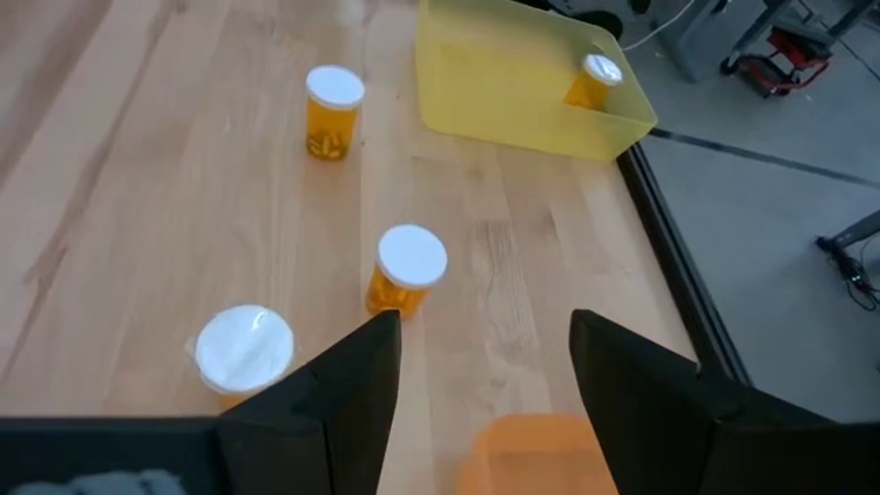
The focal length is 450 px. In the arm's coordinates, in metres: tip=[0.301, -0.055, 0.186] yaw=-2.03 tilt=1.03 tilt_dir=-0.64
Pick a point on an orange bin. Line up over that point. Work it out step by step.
Orange bin: at (536, 455)
Spot straight below the gripper: (361, 474)
Error right in the picture ≈ 0.113 m
Error up in the picture ≈ 0.017 m
Picture right, in the arm's axes = (cos(yaw), sin(yaw)) = (cos(-2.03), sin(-2.03)) = (-0.443, -0.896)
Picture up, in the arm's axes = (-sin(yaw), cos(yaw)) = (0.896, -0.443)
Move = error right × picture right + error up × picture up = 0.113 × (-0.443, -0.896) + 0.017 × (0.896, -0.443) = (-0.035, -0.109) m
New position = tip + move = (0.301, -0.055) + (-0.035, -0.109) = (0.266, -0.164) m
Distance to move = √((-0.035)² + (-0.109)²) = 0.114 m
Lined up already (within 0.02 m)? 0.114 ≥ 0.02, so no
